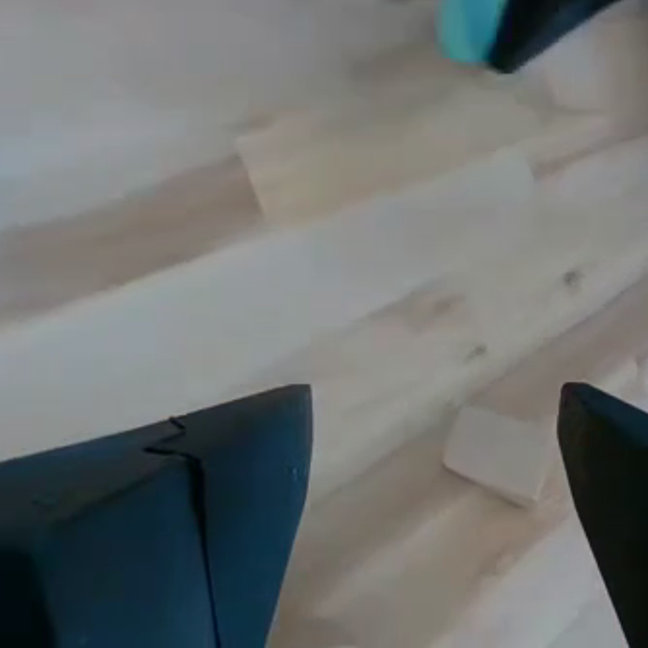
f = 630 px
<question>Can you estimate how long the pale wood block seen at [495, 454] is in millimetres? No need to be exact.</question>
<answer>About 42 mm, I think.</answer>
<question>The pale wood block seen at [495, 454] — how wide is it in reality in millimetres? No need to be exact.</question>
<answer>30 mm or so.</answer>
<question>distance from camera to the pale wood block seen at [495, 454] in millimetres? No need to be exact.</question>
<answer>The camera is 261 mm from the pale wood block seen at [495, 454].</answer>
